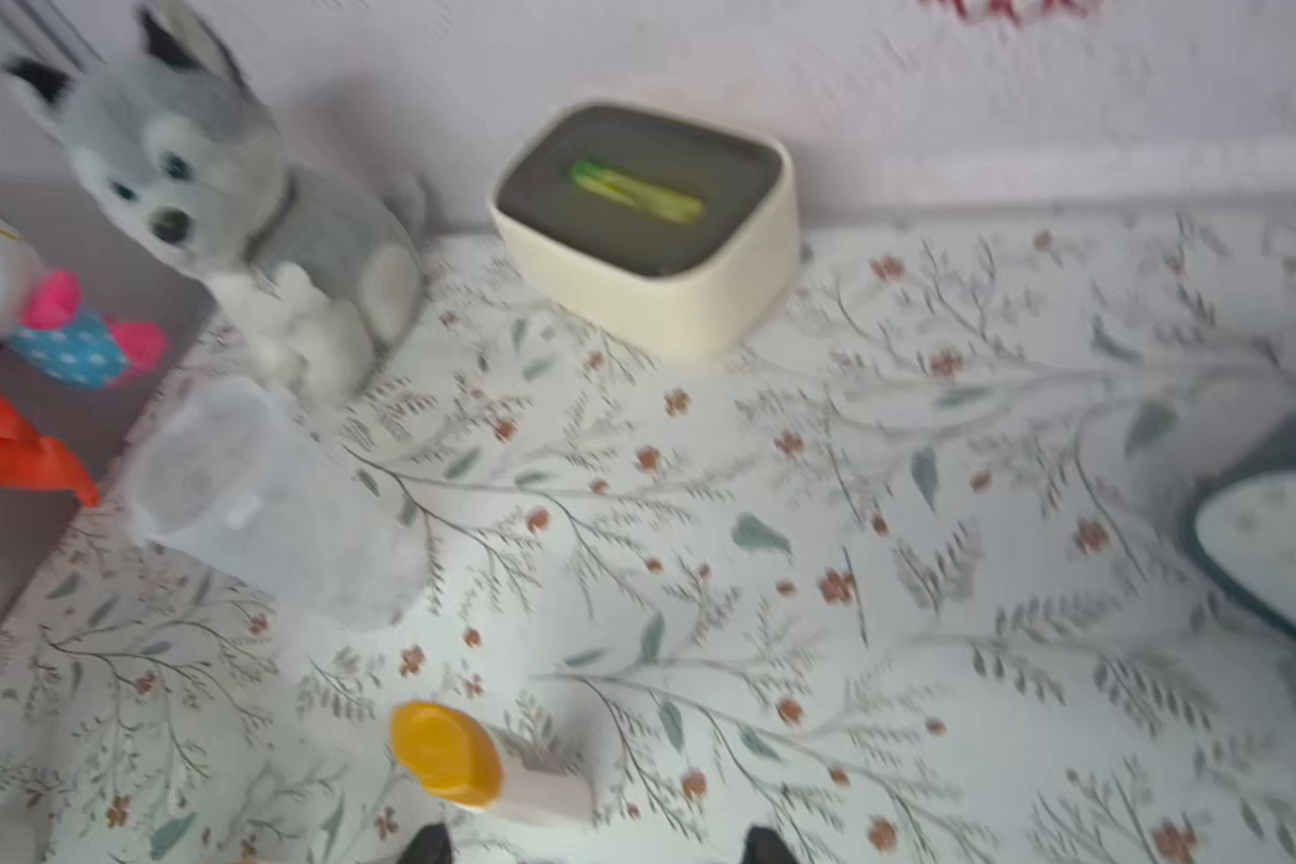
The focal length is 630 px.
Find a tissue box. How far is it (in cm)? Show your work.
Location: (644, 207)
Edge pixels: (494, 189), (797, 268)
Apparent size = sqrt((797 - 494)**2 + (268 - 189)**2) = 313 px
Real size ~ 20.5 cm
Depth = focal length * real size / apparent size = 630 * 20.5 / 313 = 41.3 cm
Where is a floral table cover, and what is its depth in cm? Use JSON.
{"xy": [813, 587], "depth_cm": 31.1}
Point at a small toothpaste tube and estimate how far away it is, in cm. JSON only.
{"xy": [462, 760], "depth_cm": 20.2}
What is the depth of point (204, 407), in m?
0.307
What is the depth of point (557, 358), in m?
0.441
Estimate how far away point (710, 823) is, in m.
0.279
